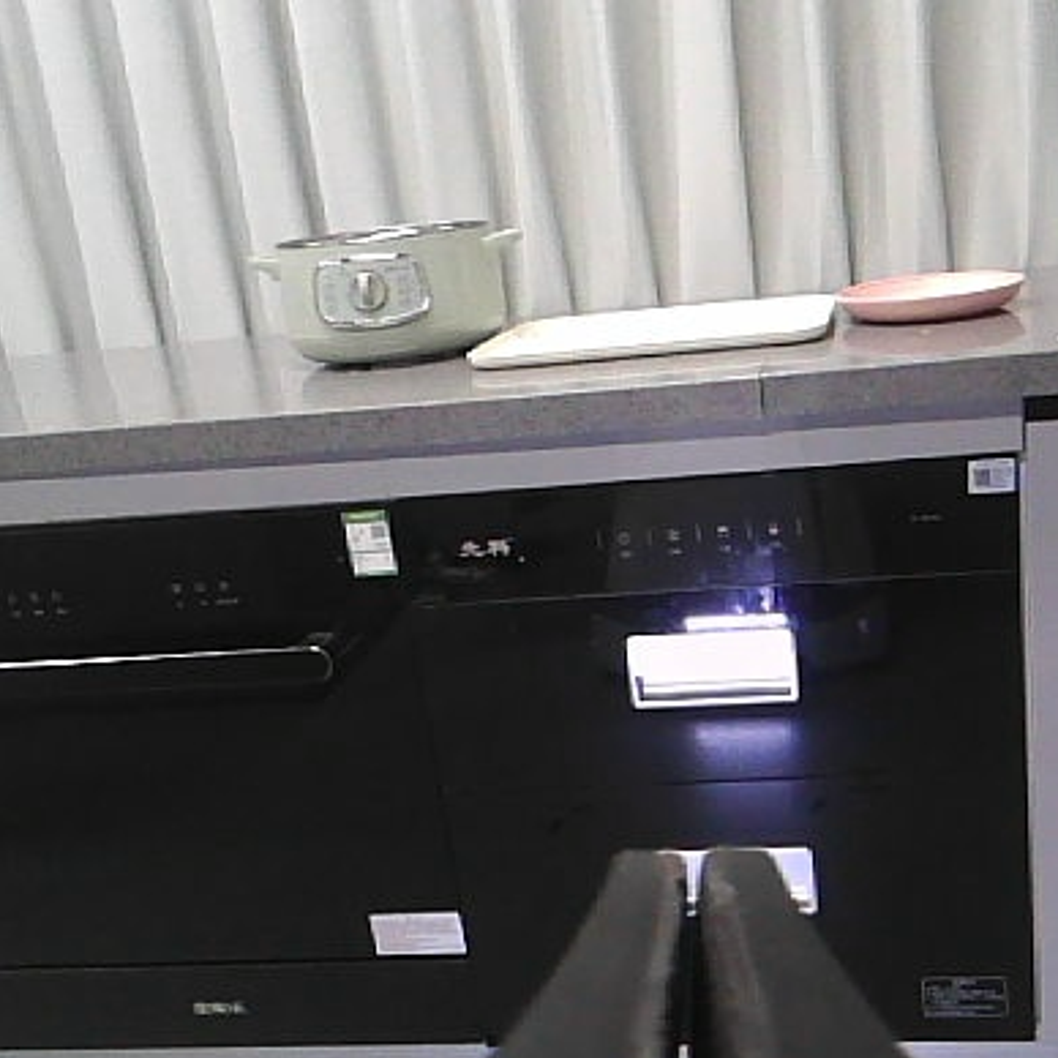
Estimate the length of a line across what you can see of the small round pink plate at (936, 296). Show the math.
True span ≈ 17.8 cm
Edge pixels: (841, 304), (1018, 290)
Span in pixels = √((1018 − 841)² + (304 − 290)²) = 178 px
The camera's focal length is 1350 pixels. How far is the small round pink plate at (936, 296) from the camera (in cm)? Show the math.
Depth = focal length × true span ÷ span in pixels = 1350 × 17.8 ÷ 178 = 135.0 cm
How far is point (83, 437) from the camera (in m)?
1.292
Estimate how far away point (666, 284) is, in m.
1.822
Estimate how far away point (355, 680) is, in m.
1.356
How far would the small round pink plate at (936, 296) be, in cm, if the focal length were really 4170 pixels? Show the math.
Depth = focal length × true span ÷ span in pixels = 4170 × 17.8 ÷ 178 = 417.0 cm
